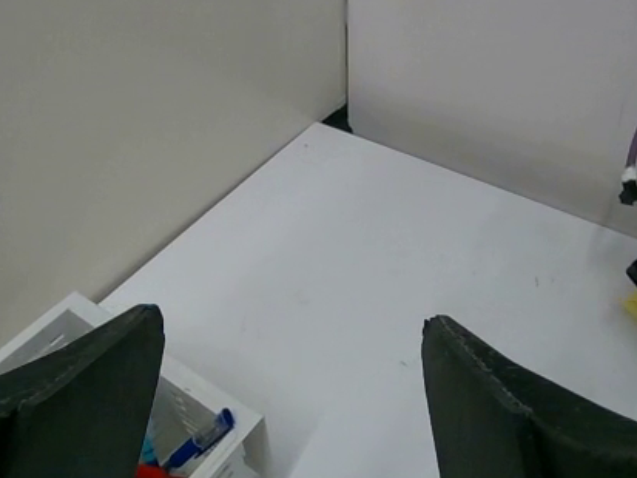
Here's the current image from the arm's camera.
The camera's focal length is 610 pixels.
> How far is the point at <409, 236> to the point at <0, 238>? Report lengths in centimeters. Leave out the unit.
41.2
> Of the point at <266, 273> and the point at <341, 110>, which sits deeper in the scene?
point at <341, 110>
> Am I right that the point at <0, 238> is closer to the camera than the point at <409, 236>, or not? Yes or no?
yes
> Give me the range from the camera to the point at <574, 144>. Report lengths in centimeters. Leave out the unit.
71.7
